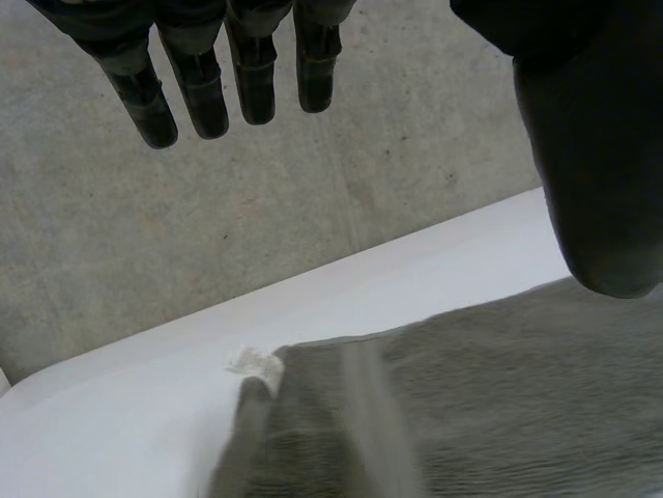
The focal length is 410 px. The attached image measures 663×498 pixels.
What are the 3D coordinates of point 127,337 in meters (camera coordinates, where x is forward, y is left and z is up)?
(0.627, 0.317, -0.132)

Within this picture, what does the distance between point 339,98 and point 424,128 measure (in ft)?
0.545

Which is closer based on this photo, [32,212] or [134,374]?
[134,374]

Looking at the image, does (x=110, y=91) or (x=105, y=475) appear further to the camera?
(x=110, y=91)

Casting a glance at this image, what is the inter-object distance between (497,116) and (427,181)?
0.625 ft

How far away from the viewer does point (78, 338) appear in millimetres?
612

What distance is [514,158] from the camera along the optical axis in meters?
0.795

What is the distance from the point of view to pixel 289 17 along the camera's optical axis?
0.632 m

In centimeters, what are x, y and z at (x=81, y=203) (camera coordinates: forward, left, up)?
(58.6, 36.5, 7.1)

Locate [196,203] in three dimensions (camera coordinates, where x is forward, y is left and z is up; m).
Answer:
(0.633, 0.212, 0.076)

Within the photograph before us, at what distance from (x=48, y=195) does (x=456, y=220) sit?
65.6cm

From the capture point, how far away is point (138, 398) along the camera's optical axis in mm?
407

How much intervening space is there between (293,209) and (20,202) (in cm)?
39.0

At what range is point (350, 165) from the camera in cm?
69.8

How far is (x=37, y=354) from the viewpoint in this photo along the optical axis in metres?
0.599

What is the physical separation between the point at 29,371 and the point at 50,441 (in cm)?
28.0

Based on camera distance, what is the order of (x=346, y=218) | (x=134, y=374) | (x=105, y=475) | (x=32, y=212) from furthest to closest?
(x=346, y=218)
(x=32, y=212)
(x=134, y=374)
(x=105, y=475)

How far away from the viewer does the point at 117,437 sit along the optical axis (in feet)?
1.153

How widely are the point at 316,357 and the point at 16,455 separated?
293mm

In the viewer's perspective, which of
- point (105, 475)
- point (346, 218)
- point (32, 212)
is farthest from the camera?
point (346, 218)

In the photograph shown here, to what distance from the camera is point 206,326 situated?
0.569 meters

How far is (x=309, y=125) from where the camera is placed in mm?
666

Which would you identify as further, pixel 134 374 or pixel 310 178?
pixel 310 178
